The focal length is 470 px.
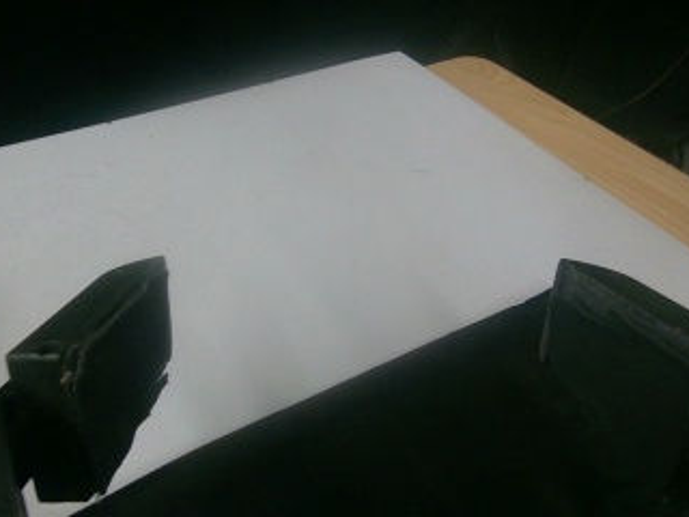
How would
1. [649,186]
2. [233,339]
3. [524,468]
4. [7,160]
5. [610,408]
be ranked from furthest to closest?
[649,186] > [7,160] > [233,339] > [524,468] > [610,408]

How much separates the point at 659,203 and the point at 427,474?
0.866 ft

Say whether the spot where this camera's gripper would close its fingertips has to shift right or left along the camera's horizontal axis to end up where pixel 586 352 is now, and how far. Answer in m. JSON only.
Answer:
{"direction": "right", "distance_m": 0.042}

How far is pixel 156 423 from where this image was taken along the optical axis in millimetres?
175

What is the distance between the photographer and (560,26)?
3.799ft

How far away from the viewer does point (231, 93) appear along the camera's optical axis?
13.84 inches

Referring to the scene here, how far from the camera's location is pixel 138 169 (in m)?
0.282

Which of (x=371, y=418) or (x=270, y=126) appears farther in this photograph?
(x=270, y=126)

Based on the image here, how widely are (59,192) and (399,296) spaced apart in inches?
8.03

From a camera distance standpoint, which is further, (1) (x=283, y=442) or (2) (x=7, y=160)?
(2) (x=7, y=160)

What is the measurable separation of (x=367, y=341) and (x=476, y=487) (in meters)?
0.071

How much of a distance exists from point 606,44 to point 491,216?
3.684 feet

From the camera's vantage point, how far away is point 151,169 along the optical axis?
28.3cm

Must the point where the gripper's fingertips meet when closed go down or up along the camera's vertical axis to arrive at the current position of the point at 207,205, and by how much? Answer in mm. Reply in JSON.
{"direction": "up", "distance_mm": 37}

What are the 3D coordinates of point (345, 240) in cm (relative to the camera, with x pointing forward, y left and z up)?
(25.3, 0.0, 1.0)

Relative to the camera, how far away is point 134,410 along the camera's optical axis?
0.075 metres

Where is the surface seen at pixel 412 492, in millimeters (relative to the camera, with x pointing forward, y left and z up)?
(164, -23, -81)

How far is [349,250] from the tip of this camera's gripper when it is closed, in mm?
136

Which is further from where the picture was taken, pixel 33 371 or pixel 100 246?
pixel 100 246

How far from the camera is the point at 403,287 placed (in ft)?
0.765

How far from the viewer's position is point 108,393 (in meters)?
0.068

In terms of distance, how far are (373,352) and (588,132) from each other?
28.2cm

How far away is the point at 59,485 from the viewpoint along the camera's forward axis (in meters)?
0.063

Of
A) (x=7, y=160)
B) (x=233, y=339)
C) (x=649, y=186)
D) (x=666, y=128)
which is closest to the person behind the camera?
(x=233, y=339)

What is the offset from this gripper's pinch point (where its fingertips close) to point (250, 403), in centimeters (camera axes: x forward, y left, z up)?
(7.2, 3.8, -5.2)

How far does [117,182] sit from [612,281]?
0.267 meters

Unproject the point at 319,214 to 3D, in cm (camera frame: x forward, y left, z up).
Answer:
(26.5, 1.4, 2.5)
